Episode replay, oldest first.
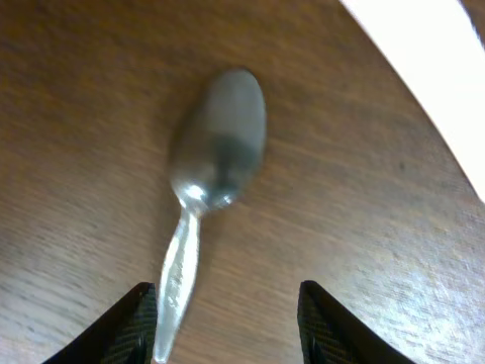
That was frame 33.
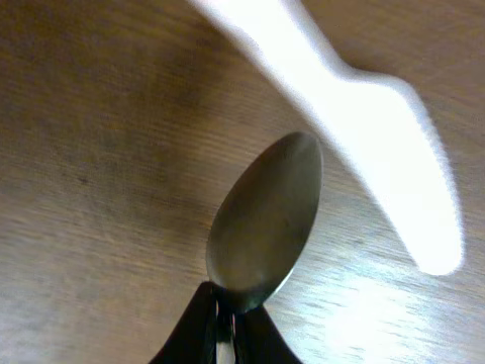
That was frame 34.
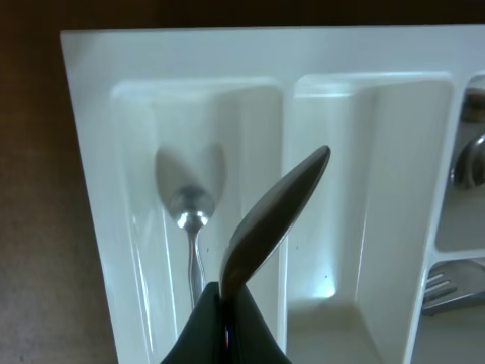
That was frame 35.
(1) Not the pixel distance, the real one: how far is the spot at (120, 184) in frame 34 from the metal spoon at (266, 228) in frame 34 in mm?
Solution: They're about 46 mm apart.
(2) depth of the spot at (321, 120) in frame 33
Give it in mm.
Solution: Its depth is about 108 mm.
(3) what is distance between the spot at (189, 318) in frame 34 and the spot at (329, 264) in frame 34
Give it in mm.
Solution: My estimate is 62 mm.
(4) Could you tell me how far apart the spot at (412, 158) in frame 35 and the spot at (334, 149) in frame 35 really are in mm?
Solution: roughly 44 mm
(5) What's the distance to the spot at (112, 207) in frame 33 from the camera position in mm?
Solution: I'd say 123 mm.
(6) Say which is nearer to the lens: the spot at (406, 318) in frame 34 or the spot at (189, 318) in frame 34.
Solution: Looks like the spot at (189, 318) in frame 34.
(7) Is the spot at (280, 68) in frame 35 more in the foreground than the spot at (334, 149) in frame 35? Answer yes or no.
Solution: yes
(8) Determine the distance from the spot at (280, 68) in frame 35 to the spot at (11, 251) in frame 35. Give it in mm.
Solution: Best guess: 197 mm.
